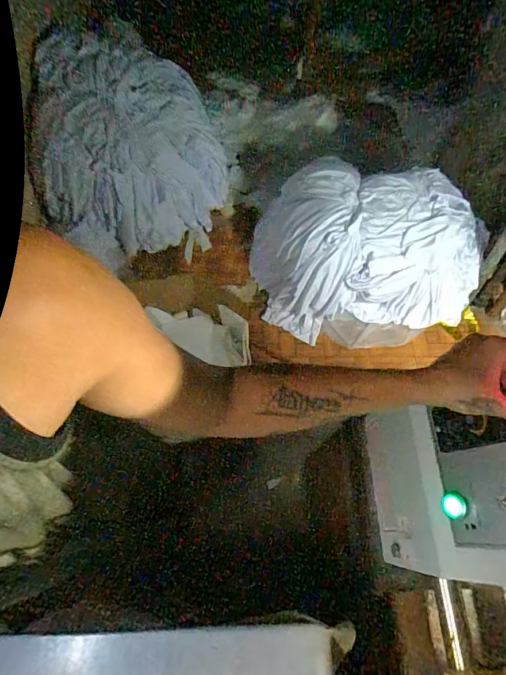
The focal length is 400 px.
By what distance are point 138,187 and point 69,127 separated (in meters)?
0.285

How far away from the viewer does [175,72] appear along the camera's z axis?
5.074 feet

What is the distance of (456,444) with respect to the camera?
0.501 m

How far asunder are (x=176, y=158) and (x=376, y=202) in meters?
0.755

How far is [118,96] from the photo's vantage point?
1.390m

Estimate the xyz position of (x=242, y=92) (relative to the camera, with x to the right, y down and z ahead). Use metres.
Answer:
(-0.054, -1.256, 2.064)

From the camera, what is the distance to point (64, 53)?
133.7 centimetres

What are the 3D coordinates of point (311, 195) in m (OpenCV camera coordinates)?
(0.228, -0.557, 1.576)

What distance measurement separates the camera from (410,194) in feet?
4.624

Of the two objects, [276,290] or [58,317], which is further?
[276,290]

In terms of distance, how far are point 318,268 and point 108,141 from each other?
85.1 centimetres

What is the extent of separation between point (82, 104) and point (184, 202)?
0.465m

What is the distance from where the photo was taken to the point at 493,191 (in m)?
1.529

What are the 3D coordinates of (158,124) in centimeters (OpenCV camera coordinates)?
(-34.4, -77.5, 146.6)

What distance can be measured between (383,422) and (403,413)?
36 millimetres

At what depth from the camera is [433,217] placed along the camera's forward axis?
140.1cm

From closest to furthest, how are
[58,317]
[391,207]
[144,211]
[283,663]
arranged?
[58,317], [283,663], [391,207], [144,211]

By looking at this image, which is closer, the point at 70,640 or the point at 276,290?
the point at 70,640

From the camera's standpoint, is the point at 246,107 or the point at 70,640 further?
the point at 246,107

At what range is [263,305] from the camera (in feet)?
5.361

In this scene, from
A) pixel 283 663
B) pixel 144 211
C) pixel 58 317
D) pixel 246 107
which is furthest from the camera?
pixel 246 107

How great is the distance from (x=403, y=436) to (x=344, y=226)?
3.227 feet

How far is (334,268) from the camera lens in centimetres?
143.8
